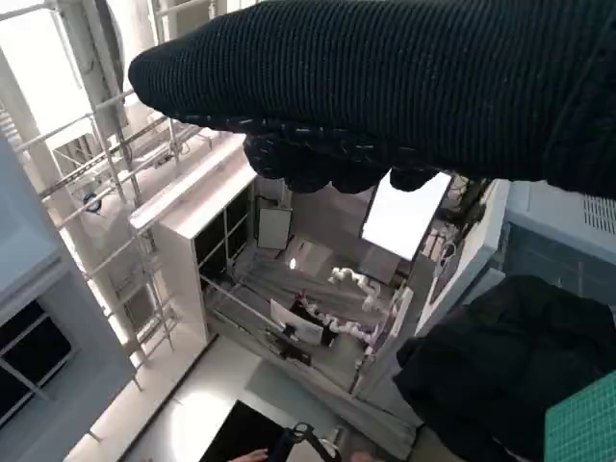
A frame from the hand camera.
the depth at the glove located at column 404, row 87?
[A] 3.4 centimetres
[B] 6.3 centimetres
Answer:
[B] 6.3 centimetres
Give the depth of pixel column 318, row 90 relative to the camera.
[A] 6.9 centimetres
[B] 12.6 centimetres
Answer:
[A] 6.9 centimetres
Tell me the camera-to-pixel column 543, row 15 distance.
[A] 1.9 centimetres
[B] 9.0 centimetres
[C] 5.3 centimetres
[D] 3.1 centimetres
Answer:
[C] 5.3 centimetres
